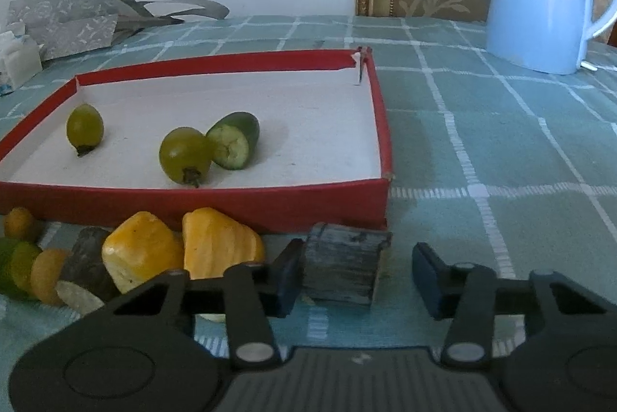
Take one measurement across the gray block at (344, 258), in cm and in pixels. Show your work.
True size ≈ 3.0 cm
Edge pixels: (340, 302), (348, 227)
Apparent size = √((348 − 340)² + (302 − 227)²) = 75 px
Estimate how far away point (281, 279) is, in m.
0.097
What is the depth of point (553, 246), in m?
0.175
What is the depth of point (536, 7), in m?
0.394
